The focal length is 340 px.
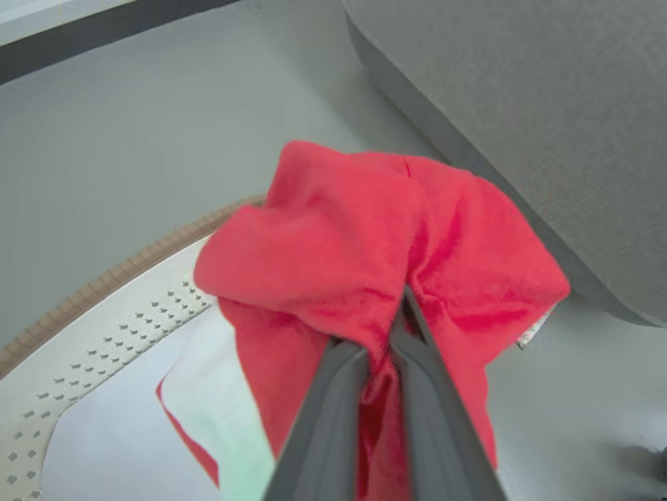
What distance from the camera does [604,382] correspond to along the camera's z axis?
38.6 cm

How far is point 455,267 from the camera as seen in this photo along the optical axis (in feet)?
0.354

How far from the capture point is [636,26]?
20.2 cm

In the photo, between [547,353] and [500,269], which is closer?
[500,269]

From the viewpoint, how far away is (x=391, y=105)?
0.510 m

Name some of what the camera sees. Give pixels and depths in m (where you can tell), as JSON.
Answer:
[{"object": "red garment", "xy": [373, 236], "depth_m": 0.095}, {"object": "small pale speckled scrap", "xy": [533, 330]}]

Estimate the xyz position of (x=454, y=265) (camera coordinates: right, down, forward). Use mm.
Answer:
(40, 5, 108)

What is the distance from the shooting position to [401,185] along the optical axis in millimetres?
103

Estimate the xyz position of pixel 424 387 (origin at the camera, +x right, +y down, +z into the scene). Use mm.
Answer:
(19, 29, 68)

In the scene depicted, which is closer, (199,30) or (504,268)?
(504,268)

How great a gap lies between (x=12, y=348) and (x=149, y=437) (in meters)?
0.118

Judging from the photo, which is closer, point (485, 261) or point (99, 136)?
point (485, 261)

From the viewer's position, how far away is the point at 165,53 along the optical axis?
1.622 ft

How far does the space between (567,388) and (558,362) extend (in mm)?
32

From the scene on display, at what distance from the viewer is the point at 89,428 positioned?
265mm

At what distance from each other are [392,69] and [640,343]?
1.627 ft

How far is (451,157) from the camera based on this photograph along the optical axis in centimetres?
41.8

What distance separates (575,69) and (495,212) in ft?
0.708
